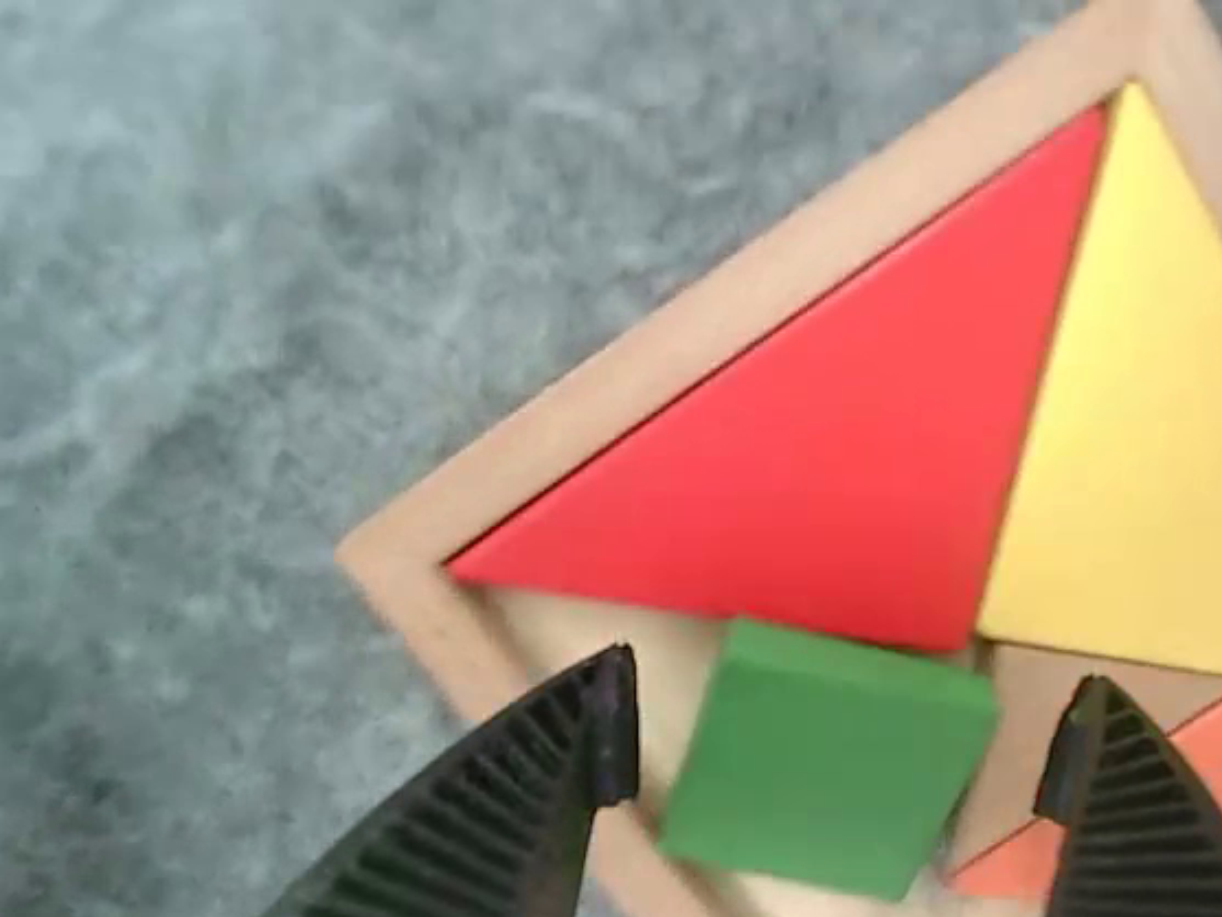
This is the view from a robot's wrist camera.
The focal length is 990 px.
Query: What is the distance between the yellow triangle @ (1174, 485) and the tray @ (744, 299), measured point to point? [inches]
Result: 2.4 in
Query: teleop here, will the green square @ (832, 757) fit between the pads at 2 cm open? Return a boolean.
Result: False
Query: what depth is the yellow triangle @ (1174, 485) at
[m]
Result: 0.129 m
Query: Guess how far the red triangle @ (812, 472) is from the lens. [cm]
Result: 12.7 cm
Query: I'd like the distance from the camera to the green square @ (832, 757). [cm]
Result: 12.8 cm
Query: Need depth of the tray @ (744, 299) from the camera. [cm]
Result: 12.3 cm
